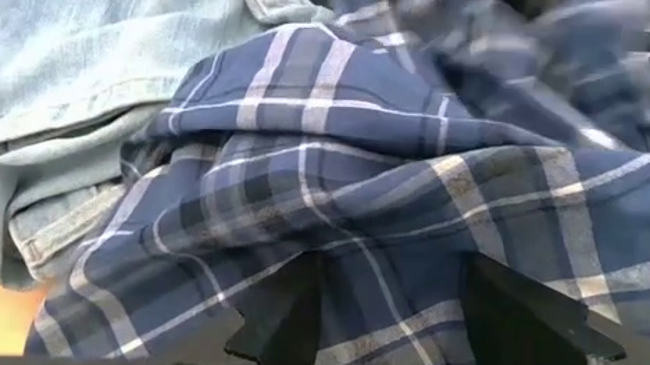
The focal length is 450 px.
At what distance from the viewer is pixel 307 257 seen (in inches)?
3.92

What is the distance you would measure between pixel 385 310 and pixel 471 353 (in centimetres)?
2.1

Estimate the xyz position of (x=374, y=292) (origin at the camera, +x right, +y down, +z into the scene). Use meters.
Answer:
(0.011, 0.025, 0.100)

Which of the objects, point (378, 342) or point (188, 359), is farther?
point (378, 342)

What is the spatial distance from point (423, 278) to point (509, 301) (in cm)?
2.6

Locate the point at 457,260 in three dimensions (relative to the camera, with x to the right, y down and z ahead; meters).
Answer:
(0.031, 0.018, 0.102)

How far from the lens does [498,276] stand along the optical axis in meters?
0.084

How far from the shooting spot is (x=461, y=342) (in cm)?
9.8

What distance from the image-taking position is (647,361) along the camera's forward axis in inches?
2.17

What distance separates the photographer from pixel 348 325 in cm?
10.0

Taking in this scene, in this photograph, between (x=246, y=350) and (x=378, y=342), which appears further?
(x=378, y=342)

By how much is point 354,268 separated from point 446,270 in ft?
0.067

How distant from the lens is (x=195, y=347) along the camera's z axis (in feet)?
0.203

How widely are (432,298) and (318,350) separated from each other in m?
0.028

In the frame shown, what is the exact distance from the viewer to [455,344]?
0.097 m

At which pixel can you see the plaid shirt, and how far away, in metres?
(378, 322), 0.100 metres

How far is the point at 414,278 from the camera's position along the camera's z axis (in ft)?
0.328
